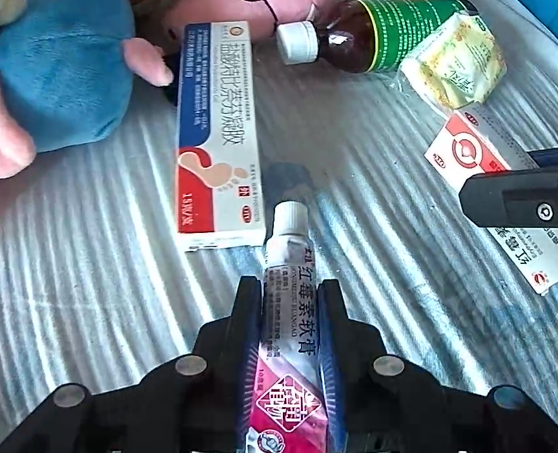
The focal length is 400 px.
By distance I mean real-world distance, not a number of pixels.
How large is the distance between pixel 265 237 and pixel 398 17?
0.16 metres

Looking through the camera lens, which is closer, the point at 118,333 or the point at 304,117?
the point at 118,333

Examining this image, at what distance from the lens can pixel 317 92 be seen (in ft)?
0.79

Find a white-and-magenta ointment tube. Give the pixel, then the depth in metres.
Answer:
(287,353), 0.107 metres

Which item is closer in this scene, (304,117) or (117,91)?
(117,91)

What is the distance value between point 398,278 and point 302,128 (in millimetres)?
103

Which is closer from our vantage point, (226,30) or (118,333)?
(118,333)

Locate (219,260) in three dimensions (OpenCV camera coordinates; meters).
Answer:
(-0.028, 0.016, 0.186)

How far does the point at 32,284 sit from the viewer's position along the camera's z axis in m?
0.17

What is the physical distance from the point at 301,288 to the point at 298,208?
0.04m

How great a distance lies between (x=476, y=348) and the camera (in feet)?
0.56

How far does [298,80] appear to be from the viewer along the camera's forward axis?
246 mm

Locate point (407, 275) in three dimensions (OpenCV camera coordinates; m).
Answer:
(0.063, 0.025, 0.187)

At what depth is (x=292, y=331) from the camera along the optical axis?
11.1 cm

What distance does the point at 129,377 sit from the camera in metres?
0.16

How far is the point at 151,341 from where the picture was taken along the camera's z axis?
0.544 feet

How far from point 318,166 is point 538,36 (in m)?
0.28

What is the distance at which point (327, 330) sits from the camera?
0.318ft
